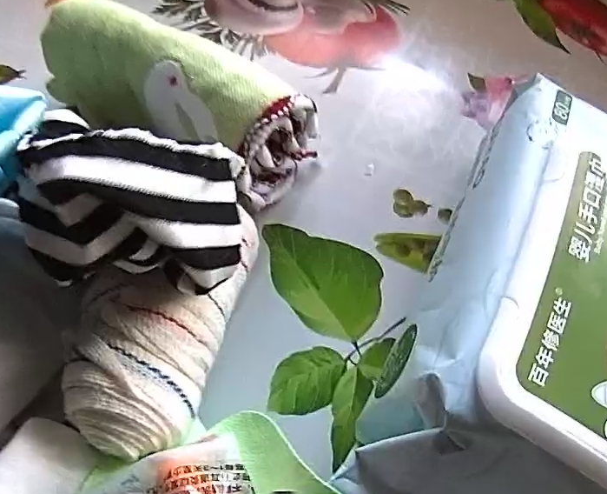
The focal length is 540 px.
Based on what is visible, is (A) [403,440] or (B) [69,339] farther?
(B) [69,339]

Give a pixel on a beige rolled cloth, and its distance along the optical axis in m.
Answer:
[153, 373], 0.128 m

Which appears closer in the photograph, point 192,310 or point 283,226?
point 192,310

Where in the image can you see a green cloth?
(256, 450)

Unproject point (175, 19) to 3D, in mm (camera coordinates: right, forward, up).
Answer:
(-59, 252, 119)

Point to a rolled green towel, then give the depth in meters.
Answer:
[153,76], 0.171 meters

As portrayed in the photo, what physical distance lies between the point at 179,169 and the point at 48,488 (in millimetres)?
93

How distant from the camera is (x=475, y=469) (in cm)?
11.8

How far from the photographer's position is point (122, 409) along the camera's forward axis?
0.123 metres

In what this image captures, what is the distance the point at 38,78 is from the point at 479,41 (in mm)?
220

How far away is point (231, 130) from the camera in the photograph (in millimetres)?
162

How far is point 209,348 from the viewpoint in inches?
5.73

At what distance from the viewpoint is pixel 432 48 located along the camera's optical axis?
247 millimetres

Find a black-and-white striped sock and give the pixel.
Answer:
(127, 198)

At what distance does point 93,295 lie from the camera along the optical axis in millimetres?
140

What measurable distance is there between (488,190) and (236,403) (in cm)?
10.6

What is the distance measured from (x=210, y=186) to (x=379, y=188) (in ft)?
0.344

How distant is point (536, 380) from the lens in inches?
4.38

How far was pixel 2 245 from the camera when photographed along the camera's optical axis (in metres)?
0.144

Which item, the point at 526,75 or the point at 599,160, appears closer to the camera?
the point at 599,160

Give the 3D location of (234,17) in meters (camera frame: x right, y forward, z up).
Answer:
(-0.029, 0.252, 0.117)
